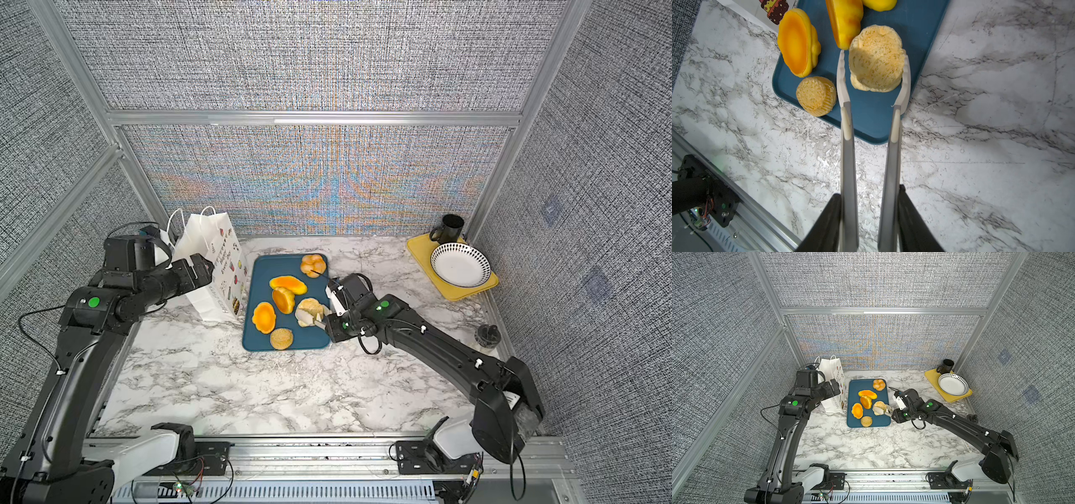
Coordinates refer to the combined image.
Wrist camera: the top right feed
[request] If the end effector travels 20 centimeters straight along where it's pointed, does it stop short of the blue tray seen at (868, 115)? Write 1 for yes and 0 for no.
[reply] 0
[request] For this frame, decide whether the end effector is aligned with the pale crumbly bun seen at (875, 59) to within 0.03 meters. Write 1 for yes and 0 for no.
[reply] 0
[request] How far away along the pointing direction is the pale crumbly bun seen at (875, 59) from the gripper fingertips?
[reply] 13.0 centimeters.
